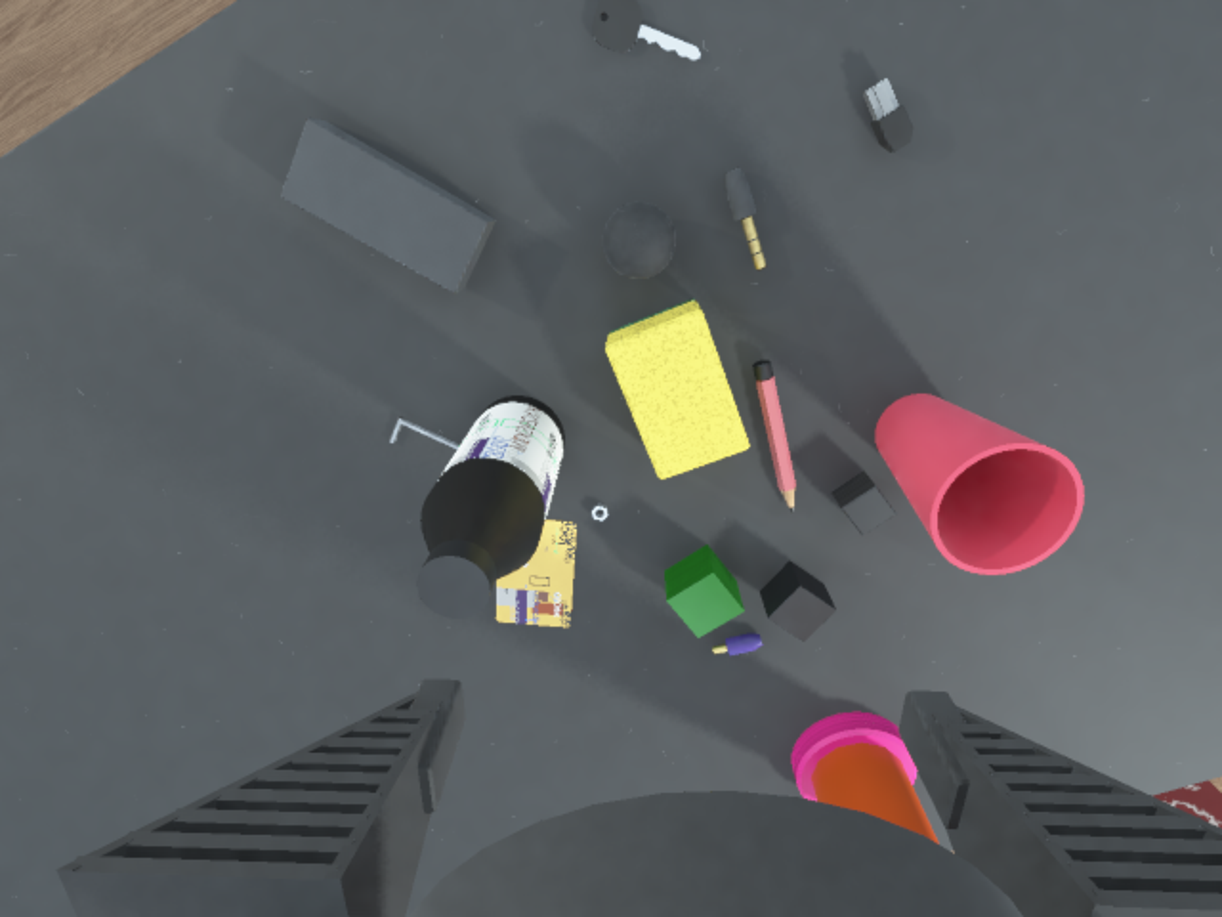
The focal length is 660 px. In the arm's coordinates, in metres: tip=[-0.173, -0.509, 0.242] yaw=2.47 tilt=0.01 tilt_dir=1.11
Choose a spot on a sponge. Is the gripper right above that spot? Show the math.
Sponge: pixel (676, 388)
Spot straight below the gripper: (650, 368)
Error right in the picture: about 0.015 m
Error up in the picture: about -0.011 m
Picture right, in the arm's axes = (cos(yaw), sin(yaw)) = (cos(2.47), sin(2.47)) = (-0.783, 0.622)
Picture up, in the arm's axes = (-sin(yaw), cos(yaw)) = (-0.622, -0.783)
Move = error right * picture right + error up * picture up = 0.015 * (-0.783, 0.622) + (-0.011) * (-0.622, -0.783) = (-0.005, 0.018) m
Target = tip + move = (-0.173, -0.509) + (-0.005, 0.018) = (-0.178, -0.491) m
Length of the move = sqrt((-0.005)^2 + 0.018^2) = 0.019 m
Lined up (within 0.02 m)? 0.019 < 0.02, so yes
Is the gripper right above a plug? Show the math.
Plug: pixel (743, 211)
Spot straight below the gripper: (650, 368)
Error right in the picture: about 0.049 m
Error up in the picture: about 0.081 m
Picture right, in the arm's axes = (cos(yaw), sin(yaw)) = (cos(2.47), sin(2.47)) = (-0.783, 0.622)
Picture up, in the arm's axes = (-sin(yaw), cos(yaw)) = (-0.622, -0.783)
Move = error right * picture right + error up * picture up = 0.049 * (-0.783, 0.622) + 0.081 * (-0.622, -0.783) = (-0.089, -0.033) m
Target = tip + move = (-0.173, -0.509) + (-0.089, -0.033) = (-0.262, -0.542) m
Length of the move = sqrt((-0.089)^2 + (-0.033)^2) = 0.095 m
Lined up (within 0.02 m)? 0.095 >= 0.02, so no
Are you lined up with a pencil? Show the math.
Pencil: pixel (776, 428)
Spot straight below the gripper: (650, 368)
Error right in the picture: about 0.079 m
Error up in the picture: about -0.045 m
Picture right, in the arm's axes = (cos(yaw), sin(yaw)) = (cos(2.47), sin(2.47)) = (-0.783, 0.622)
Picture up, in the arm's axes = (-sin(yaw), cos(yaw)) = (-0.622, -0.783)
Move = error right * picture right + error up * picture up = 0.079 * (-0.783, 0.622) + (-0.045) * (-0.622, -0.783) = (-0.034, 0.084) m
Target = tip + move = (-0.173, -0.509) + (-0.034, 0.084) = (-0.207, -0.425) m
Length of the move = sqrt((-0.034)^2 + 0.084^2) = 0.091 m
Lined up (within 0.02 m)? 0.091 >= 0.02, so no
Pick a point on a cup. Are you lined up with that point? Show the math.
Cup: pixel (986, 499)
Spot straight below the gripper: (650, 368)
Error right in the picture: about 0.187 m
Error up in the picture: about -0.068 m
Picture right, in the arm's axes = (cos(yaw), sin(yaw)) = (cos(2.47), sin(2.47)) = (-0.783, 0.622)
Picture up, in the arm's axes = (-sin(yaw), cos(yaw)) = (-0.622, -0.783)
Move = error right * picture right + error up * picture up = 0.187 * (-0.783, 0.622) + (-0.068) * (-0.622, -0.783) = (-0.104, 0.170) m
Target = tip + move = (-0.173, -0.509) + (-0.104, 0.170) = (-0.277, -0.339) m
Length of the move = sqrt((-0.104)^2 + 0.170^2) = 0.199 m
Lined up (within 0.02 m)? 0.199 >= 0.02, so no
